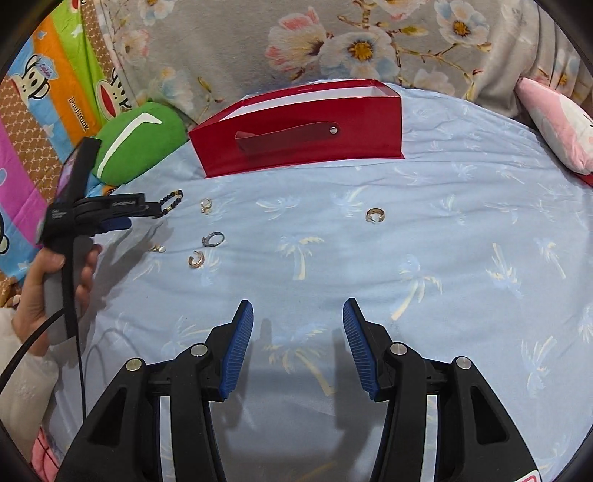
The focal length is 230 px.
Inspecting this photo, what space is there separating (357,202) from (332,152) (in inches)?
4.61

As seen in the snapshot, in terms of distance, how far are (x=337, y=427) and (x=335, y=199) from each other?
0.676ft

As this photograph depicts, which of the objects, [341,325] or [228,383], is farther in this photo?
[341,325]

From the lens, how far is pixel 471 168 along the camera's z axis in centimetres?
23.9

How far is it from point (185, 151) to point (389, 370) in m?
0.651

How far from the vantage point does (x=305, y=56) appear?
46.3 centimetres

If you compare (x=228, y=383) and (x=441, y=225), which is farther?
(x=441, y=225)

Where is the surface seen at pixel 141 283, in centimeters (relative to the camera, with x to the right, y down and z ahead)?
(-17.1, 3.7, 20.8)

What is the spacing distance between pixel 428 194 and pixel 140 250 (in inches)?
14.07

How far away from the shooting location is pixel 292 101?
1.485ft

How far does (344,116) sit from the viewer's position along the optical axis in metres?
0.260

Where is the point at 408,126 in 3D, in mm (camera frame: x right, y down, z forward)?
(219, -241, 369)

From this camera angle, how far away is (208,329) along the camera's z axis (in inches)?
6.15

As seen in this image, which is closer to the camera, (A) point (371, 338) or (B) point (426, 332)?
(A) point (371, 338)

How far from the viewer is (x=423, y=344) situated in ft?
0.384

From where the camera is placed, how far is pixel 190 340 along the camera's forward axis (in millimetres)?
151

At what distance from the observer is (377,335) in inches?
3.40

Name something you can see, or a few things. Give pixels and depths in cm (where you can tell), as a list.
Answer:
- pink plush (556, 122)
- small earring (205, 204): 29.1 cm
- gold hoop (196, 259)
- silver ring (214, 238)
- floral pillow (334, 45)
- gold ring (375, 215)
